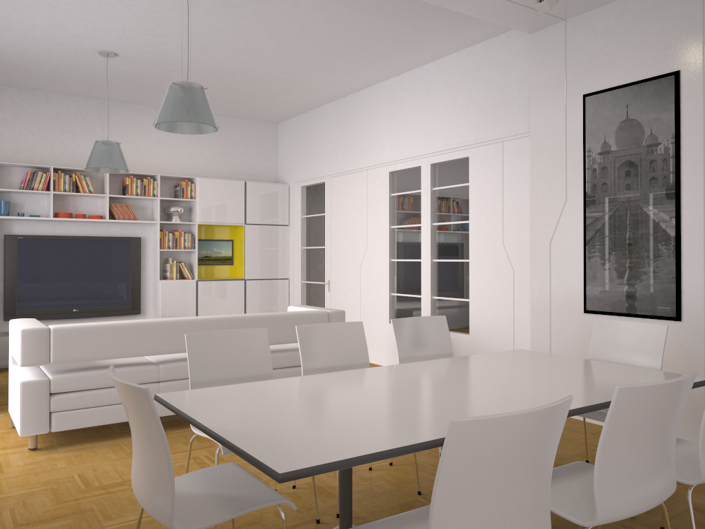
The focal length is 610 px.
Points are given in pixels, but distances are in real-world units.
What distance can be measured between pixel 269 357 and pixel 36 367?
228cm

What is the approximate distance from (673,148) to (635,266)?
35.4 inches

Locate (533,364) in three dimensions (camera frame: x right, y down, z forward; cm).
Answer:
(103, 64, 347)

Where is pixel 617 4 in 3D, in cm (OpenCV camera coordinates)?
(206, -192, 474)

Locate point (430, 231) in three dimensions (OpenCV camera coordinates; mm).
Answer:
(869, -222, 6789)

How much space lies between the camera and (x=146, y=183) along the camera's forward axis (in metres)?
8.39

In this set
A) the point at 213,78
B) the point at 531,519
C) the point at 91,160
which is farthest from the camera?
the point at 213,78

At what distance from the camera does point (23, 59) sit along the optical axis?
22.0 feet

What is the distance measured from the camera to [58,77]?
24.1 feet

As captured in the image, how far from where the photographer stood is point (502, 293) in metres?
5.90

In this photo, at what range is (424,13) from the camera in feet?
17.8

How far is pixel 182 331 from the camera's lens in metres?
4.71

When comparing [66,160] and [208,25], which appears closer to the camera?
[208,25]

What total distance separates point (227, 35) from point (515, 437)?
17.5 ft

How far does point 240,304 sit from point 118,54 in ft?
12.9

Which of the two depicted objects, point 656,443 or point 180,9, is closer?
point 656,443

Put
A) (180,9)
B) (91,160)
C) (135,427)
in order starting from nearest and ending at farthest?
(135,427) < (180,9) < (91,160)

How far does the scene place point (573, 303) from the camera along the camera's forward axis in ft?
16.6

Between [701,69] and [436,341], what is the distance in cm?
262

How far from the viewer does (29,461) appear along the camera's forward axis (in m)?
3.97

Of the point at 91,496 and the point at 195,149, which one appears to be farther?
the point at 195,149

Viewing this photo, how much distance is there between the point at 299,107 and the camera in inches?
348

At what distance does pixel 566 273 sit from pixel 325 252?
4.13 metres
